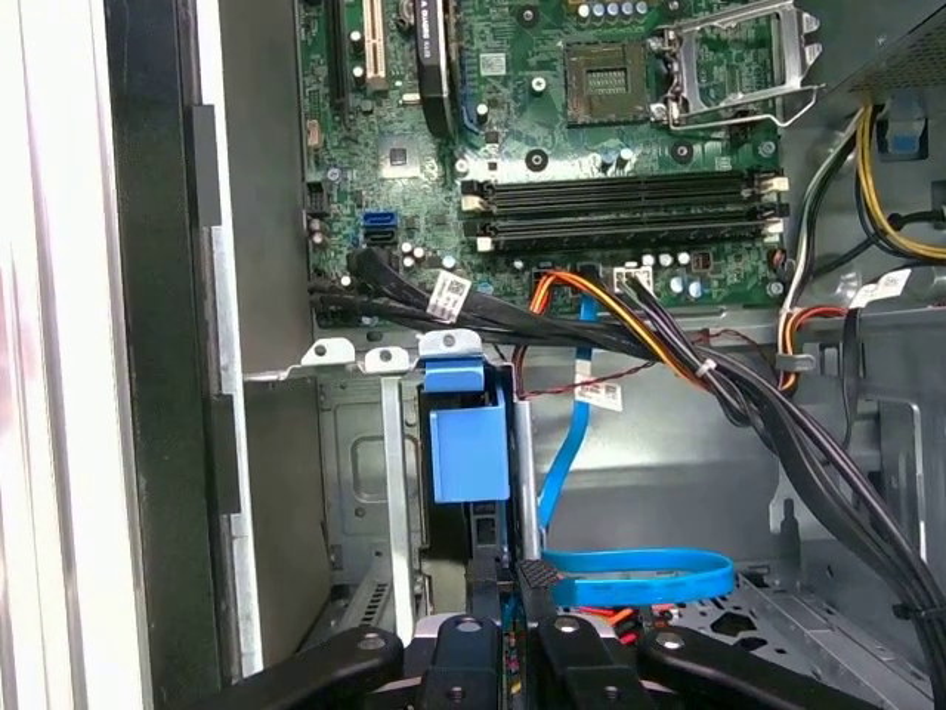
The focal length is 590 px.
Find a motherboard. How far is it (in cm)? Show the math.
Location: (491, 141)
Edge pixels: (306, 153), (778, 153)
Size in pixels = 778 − 306 = 472 px
Real size ≈ 24.4 cm
Depth = focal length × real size / size in pixels = 590 × 24.4 / 472 = 30.5 cm
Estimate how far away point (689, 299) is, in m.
0.303
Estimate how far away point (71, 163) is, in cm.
14.9
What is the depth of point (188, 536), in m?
0.150
